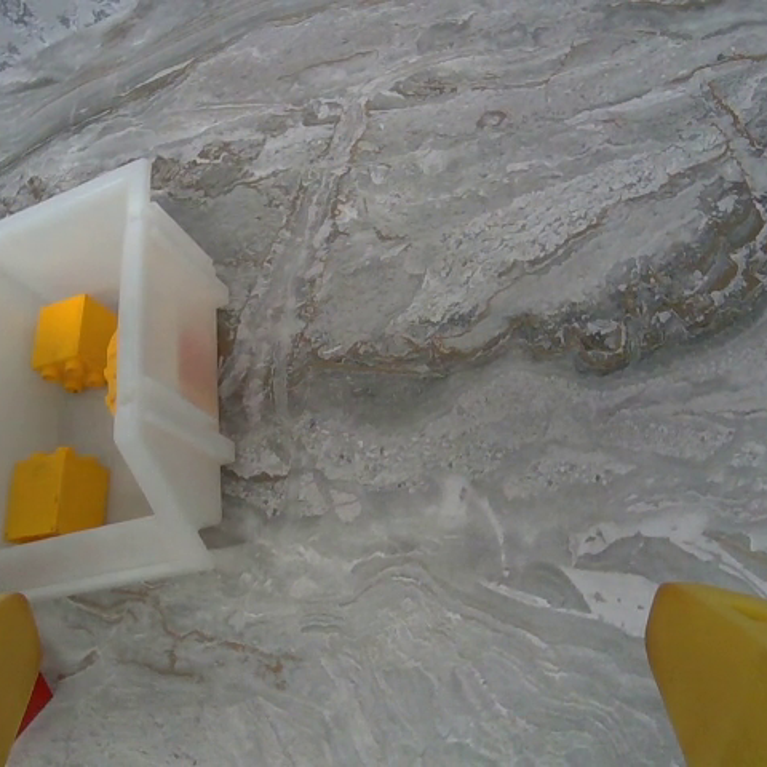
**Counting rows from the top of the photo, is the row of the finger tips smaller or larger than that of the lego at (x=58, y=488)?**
The row number is larger for the finger tips.

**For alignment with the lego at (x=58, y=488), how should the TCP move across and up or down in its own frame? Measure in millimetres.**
Move 129mm left and 94mm down.

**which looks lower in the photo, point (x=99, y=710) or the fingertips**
In the photo, point (x=99, y=710) appears lower than the fingertips.

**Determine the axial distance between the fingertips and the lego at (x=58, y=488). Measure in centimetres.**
17cm more.

